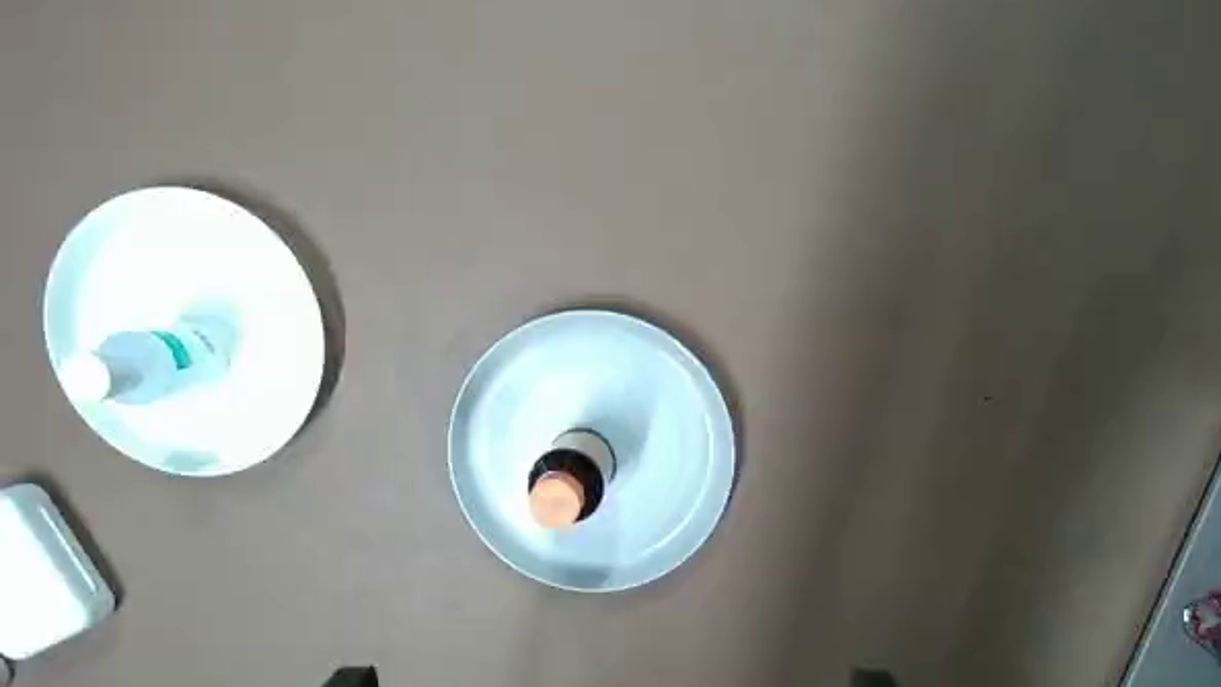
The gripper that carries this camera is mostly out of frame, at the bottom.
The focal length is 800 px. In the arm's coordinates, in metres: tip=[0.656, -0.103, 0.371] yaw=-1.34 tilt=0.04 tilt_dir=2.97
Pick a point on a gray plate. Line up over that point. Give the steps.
Gray plate: pixel (662, 375)
Going straight down, the gripper lands at: (667, 410)
Gap right in the image ≈ -0.003 m
Gap up in the image ≈ 0.023 m
Image right, in the arm's axes = (cos(yaw), sin(yaw)) = (cos(-1.34), sin(-1.34)) = (0.229, -0.973)
Image up, in the arm's axes = (-sin(yaw), cos(yaw)) = (0.973, 0.229)
Move = gap right × image right + gap up × image up = -0.003 × (0.229, -0.973) + 0.023 × (0.973, 0.229) = (0.022, 0.008) m
Goal = tip + move = (0.656, -0.103) + (0.022, 0.008) = (0.678, -0.095) m
Distance to move = √(0.022² + 0.008²) = 0.023 m
Lined up before the move (within 0.02 m)? 0.023 ≥ 0.02, so no
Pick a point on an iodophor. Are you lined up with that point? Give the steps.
Iodophor: pixel (574, 478)
Going straight down, the gripper lands at: (667, 410)
Gap right in the image ≈ -0.049 m
Gap up in the image ≈ -0.024 m
Image right, in the arm's axes = (cos(yaw), sin(yaw)) = (cos(-1.34), sin(-1.34)) = (0.229, -0.973)
Image up, in the arm's axes = (-sin(yaw), cos(yaw)) = (0.973, 0.229)
Move = gap right × image right + gap up × image up = -0.049 × (0.229, -0.973) + (-0.024) × (0.973, 0.229) = (-0.035, 0.042) m
Goal = tip + move = (0.656, -0.103) + (-0.035, 0.042) = (0.621, -0.061) m
Distance to move = √((-0.035)² + 0.042²) = 0.055 m
Lined up (within 0.02 m)? 0.055 ≥ 0.02, so no
